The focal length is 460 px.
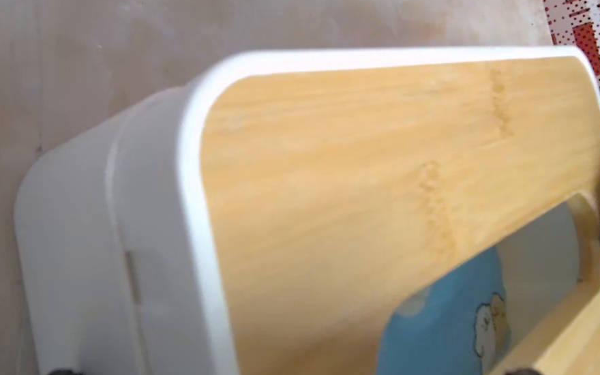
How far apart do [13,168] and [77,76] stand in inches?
1.24

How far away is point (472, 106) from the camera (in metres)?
0.124

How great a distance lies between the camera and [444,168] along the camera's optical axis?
113mm

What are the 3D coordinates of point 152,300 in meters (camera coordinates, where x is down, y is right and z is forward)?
(0.017, -0.024, 0.076)

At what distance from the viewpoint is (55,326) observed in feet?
0.348

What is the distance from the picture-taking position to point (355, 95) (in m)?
0.095

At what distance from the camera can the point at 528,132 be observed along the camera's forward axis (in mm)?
142

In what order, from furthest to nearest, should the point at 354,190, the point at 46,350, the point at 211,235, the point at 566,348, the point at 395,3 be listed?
the point at 395,3 > the point at 566,348 > the point at 46,350 > the point at 354,190 > the point at 211,235

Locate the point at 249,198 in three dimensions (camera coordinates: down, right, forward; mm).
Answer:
(1, -8, 75)

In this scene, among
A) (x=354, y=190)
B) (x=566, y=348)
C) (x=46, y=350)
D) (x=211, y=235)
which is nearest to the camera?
(x=211, y=235)

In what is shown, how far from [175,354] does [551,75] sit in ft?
0.486

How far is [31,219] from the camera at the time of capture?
0.365 feet

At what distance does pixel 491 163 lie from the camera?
4.99 inches

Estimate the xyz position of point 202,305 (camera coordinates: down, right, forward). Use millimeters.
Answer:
(16, -14, 68)

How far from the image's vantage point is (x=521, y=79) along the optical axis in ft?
0.468

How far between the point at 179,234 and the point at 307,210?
0.024 metres

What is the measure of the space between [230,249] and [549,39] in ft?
2.096

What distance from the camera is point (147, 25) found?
0.155m

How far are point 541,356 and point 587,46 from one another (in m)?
0.624

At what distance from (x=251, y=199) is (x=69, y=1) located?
104mm

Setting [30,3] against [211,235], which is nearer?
[211,235]

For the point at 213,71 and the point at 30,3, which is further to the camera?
the point at 30,3

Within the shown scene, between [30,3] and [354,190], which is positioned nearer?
[354,190]
